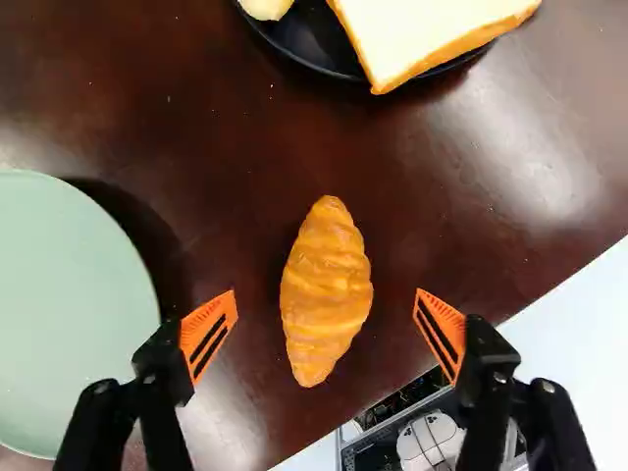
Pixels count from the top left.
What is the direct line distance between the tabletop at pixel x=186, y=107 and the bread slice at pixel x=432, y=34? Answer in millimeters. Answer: 186
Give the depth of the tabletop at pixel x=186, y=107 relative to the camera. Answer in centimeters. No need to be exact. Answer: 19
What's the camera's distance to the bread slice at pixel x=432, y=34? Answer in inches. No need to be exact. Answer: 6
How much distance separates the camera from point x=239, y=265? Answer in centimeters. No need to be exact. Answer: 20
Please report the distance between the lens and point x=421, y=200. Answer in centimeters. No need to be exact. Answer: 19
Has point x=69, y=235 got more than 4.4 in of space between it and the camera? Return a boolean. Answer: True
